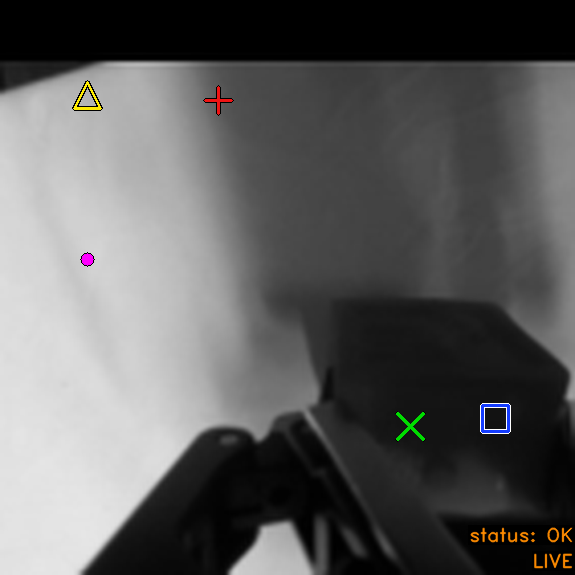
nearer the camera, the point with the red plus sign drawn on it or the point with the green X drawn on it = the point with the green X drawn on it
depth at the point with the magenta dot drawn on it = 18.1cm
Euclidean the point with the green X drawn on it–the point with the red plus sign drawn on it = 11.9cm
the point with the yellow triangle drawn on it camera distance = 16.7cm
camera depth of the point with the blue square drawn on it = 10.4cm
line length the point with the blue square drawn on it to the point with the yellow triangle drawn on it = 15.5cm
